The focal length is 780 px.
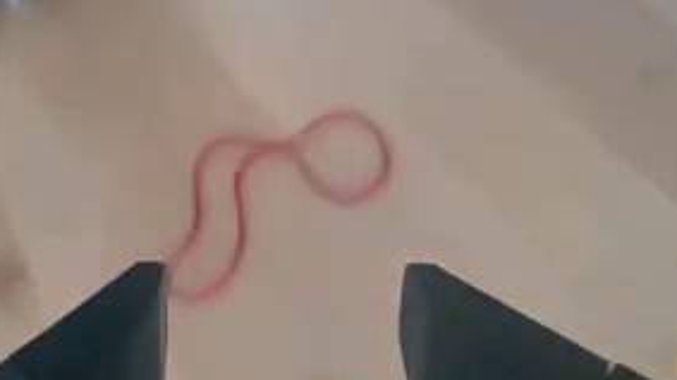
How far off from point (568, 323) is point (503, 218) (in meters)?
0.045

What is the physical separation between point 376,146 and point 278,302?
3.07 inches

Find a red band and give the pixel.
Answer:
(276,144)

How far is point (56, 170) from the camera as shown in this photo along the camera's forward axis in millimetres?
395

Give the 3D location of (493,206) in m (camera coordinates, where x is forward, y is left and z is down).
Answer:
(0.311, -0.058, 0.006)

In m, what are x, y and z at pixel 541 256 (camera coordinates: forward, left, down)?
(0.298, -0.072, 0.024)

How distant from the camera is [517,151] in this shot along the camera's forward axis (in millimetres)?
317

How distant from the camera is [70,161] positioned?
1.290 ft

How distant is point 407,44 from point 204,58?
0.344ft

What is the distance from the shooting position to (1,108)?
42.7 cm

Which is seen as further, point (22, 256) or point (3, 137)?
point (3, 137)

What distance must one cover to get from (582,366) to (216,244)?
0.277 meters

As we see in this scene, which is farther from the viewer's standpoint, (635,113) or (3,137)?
(3,137)

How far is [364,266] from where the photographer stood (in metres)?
0.318

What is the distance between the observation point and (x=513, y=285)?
11.70 inches

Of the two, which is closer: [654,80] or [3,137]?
[654,80]

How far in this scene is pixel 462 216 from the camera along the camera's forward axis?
0.314 m

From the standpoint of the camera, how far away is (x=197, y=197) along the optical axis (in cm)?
35.9
